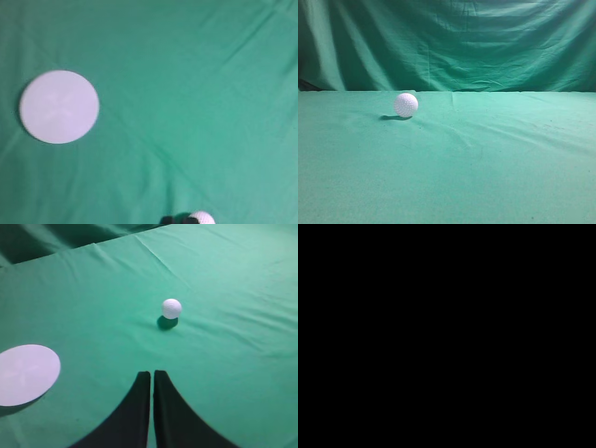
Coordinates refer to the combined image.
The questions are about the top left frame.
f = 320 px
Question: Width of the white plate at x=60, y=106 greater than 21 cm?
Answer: no

